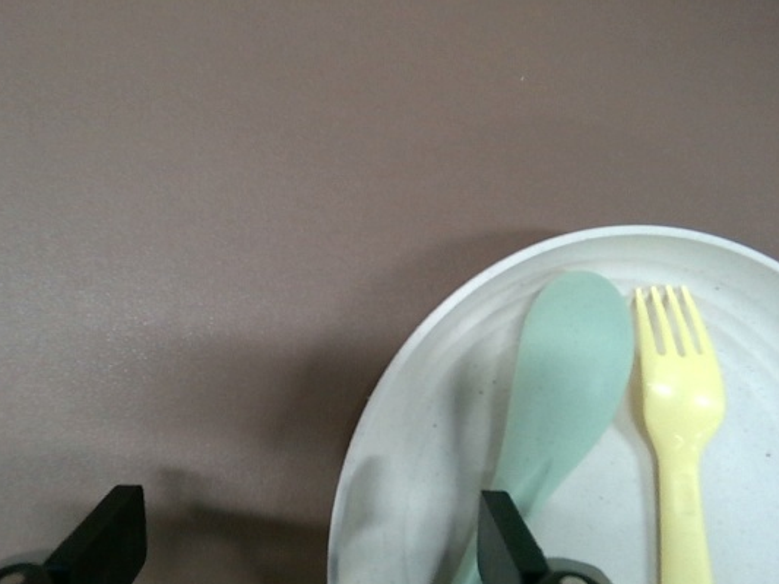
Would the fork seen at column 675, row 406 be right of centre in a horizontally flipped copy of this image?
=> no
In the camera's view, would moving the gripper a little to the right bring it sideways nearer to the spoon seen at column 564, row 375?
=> yes
